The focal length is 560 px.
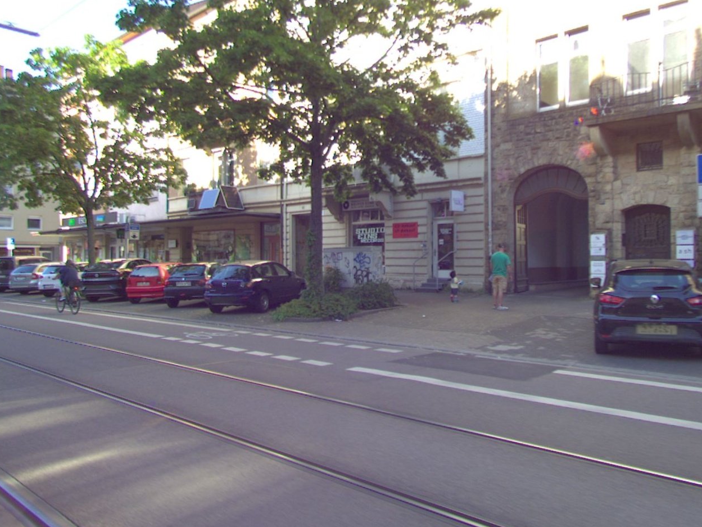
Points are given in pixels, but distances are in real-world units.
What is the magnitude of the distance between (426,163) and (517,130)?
11.6 feet

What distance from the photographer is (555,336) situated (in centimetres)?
1057

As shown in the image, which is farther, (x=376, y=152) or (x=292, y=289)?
(x=292, y=289)

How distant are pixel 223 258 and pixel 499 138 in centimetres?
1708

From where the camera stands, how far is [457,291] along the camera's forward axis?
16848 mm

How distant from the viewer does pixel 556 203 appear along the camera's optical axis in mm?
22489

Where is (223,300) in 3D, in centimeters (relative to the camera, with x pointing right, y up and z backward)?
(-351, -99, -1565)

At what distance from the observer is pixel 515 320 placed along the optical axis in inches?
504

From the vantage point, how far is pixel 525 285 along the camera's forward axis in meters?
19.8

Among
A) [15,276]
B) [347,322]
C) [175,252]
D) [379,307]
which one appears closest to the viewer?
[347,322]

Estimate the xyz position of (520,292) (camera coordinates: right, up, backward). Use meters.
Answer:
(5.82, -0.95, -19.01)

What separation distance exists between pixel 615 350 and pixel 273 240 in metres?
20.1

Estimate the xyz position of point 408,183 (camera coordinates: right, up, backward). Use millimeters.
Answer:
(1890, 2560, -18185)

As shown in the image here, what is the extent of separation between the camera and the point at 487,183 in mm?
18847

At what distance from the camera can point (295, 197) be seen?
25436 millimetres

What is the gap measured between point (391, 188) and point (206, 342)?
10281mm

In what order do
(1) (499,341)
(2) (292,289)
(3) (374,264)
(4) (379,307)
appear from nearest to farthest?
(1) (499,341), (4) (379,307), (3) (374,264), (2) (292,289)

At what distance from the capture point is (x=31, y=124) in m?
23.1

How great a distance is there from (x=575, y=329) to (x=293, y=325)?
20.8 ft

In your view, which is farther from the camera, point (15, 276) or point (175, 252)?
point (175, 252)

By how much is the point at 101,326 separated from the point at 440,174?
39.6ft

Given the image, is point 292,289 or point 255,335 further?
point 292,289

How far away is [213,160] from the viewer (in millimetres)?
30345
